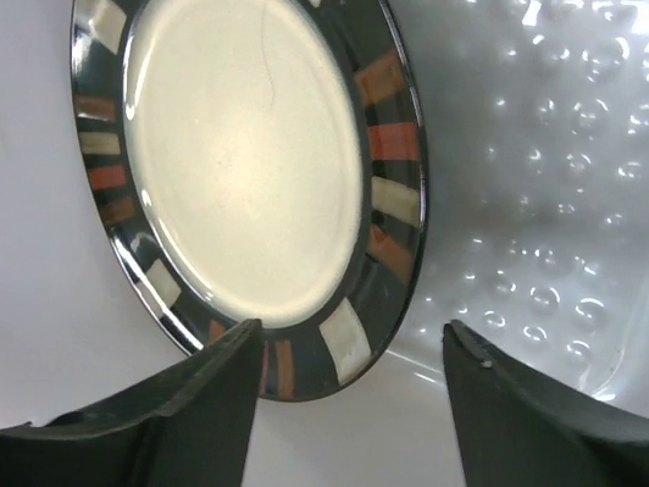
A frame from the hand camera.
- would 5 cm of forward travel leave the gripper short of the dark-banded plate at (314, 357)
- No
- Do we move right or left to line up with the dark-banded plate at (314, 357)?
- Left
